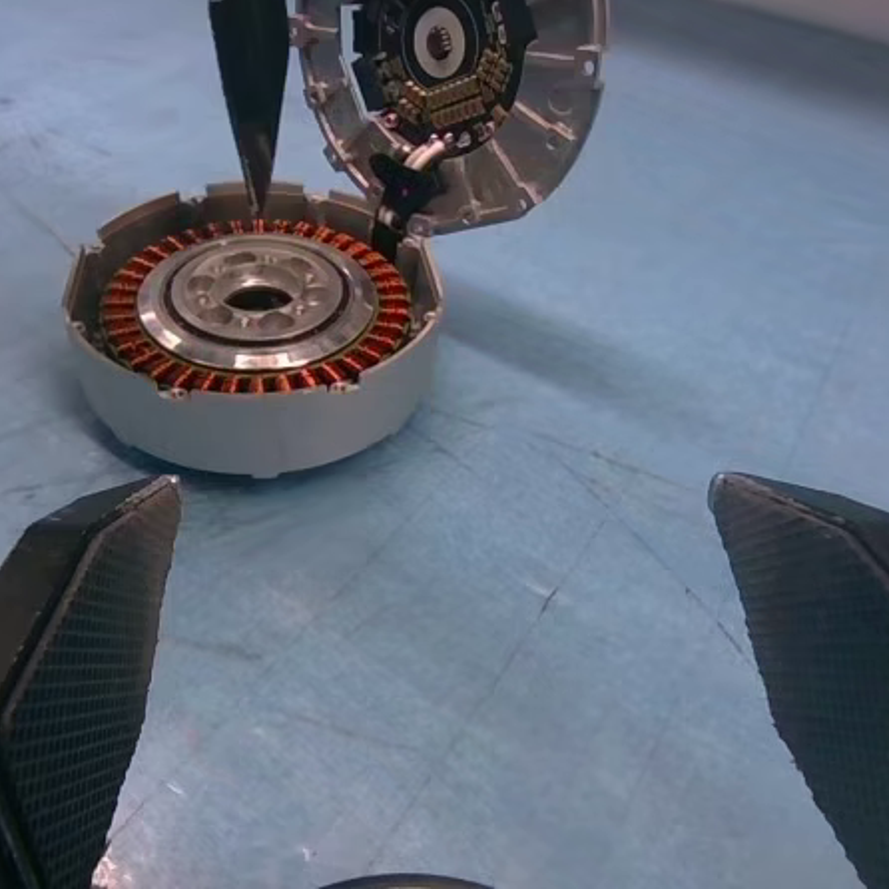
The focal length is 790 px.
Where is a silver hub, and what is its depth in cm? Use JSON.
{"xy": [240, 301], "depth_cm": 21.8}
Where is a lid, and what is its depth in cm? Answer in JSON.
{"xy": [453, 46], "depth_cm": 19.6}
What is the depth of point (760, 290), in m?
0.28
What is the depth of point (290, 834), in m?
0.14
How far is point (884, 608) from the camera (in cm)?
7.1
